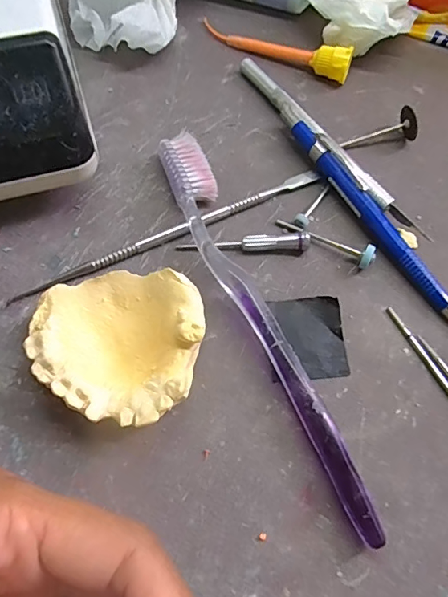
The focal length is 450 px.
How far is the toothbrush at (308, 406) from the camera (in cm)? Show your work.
Edge pixels: (170, 139), (368, 546)
Actual size across the view: about 18.7 cm
Size in pixels = sqrt((368 - 170)^2 + (546 - 139)^2) = 453 px
Distance from the camera = focal length * actual size / size in pixels = 450 * 18.7 / 453 = 18.6 cm
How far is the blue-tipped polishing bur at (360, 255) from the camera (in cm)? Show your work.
Edge pixels: (278, 219), (368, 266)
Actual size across the view: about 4.6 cm
Size in pixels = sqrt((368 - 278)^2 + (266 - 219)^2) = 102 px
Distance from the camera = focal length * actual size / size in pixels = 450 * 4.6 / 102 = 20.3 cm
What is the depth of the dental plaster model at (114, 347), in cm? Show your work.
Edge pixels: (23, 341), (202, 340)
Actual size across the view: about 6.8 cm
Size in pixels = sqrt((202 - 23)^2 + (341 - 340)^2) = 179 px
Distance from the camera = focal length * actual size / size in pixels = 450 * 6.8 / 179 = 17.1 cm
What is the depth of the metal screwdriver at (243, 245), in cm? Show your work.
Edge pixels: (176, 245), (310, 243)
Actual size across the view: about 6.0 cm
Size in pixels = sqrt((310 - 176)^2 + (245 - 243)^2) = 134 px
Distance from the camera = focal length * actual size / size in pixels = 450 * 6.0 / 134 = 20.1 cm
